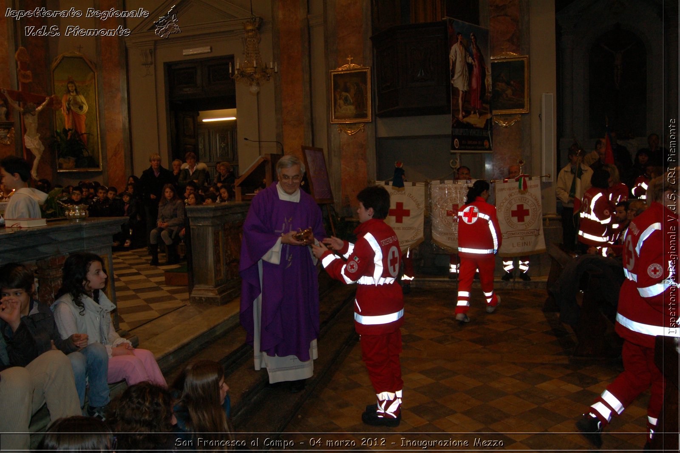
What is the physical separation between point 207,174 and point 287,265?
255 inches

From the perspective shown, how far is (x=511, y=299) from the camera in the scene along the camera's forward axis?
7.25 meters

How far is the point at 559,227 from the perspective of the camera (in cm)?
831

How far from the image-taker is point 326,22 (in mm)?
9656

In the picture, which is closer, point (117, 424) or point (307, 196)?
point (117, 424)

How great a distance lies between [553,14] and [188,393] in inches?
341

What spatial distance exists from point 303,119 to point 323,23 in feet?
6.57

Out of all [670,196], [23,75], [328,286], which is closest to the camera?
[670,196]

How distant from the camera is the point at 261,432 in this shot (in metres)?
3.41

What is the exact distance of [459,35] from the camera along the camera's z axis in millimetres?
7738

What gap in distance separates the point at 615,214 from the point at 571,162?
2.58 meters

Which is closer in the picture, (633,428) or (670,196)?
(670,196)

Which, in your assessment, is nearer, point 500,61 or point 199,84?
point 500,61

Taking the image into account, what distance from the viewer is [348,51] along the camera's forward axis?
9.43 meters

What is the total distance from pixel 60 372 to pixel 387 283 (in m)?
2.04

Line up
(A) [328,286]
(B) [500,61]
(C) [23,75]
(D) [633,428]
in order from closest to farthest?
(D) [633,428] < (A) [328,286] < (B) [500,61] < (C) [23,75]

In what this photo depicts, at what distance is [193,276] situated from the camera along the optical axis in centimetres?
534

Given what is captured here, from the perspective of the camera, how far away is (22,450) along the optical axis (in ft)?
6.73

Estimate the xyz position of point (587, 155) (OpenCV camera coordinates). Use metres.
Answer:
(4.29, -1.22, 8.48)

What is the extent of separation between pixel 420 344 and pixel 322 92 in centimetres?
666

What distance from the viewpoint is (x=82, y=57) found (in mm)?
12227

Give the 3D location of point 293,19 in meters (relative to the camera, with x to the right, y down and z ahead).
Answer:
(-1.00, -4.43, 10.52)

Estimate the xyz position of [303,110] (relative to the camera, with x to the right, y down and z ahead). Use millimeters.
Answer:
(-793, -2489, 10578)
